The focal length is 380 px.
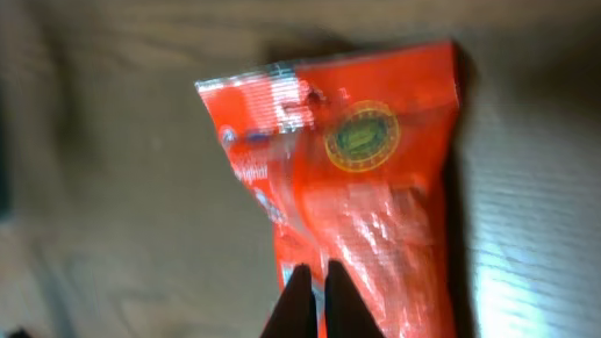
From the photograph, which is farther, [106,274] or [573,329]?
[106,274]

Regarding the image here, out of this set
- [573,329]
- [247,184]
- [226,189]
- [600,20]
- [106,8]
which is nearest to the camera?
[600,20]

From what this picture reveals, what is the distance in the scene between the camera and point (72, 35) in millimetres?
327

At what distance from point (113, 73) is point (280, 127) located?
199 mm

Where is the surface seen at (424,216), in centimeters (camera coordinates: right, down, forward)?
(4.5, 1.7, 13.6)

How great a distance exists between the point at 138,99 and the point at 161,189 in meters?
0.069

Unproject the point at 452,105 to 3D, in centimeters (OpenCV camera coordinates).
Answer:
(5.6, -2.4, 13.7)

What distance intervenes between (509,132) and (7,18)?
51.2cm

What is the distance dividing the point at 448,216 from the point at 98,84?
0.964 feet

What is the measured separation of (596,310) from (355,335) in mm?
115

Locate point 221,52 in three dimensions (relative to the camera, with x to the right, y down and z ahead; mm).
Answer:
(-45, -67, 216)

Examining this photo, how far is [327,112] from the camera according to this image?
15.3cm

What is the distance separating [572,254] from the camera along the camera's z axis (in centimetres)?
12.7

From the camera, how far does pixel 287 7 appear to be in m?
0.181

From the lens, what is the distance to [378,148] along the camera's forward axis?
0.140 m

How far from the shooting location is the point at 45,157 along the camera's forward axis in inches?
16.40

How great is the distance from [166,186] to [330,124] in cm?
16.9

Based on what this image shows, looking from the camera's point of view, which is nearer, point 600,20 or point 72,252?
point 600,20

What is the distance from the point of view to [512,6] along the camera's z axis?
124mm

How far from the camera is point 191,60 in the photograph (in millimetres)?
233

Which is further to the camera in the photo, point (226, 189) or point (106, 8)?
point (106, 8)

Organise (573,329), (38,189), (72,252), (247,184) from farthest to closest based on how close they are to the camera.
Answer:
(38,189), (72,252), (247,184), (573,329)

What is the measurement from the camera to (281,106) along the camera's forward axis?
0.526ft
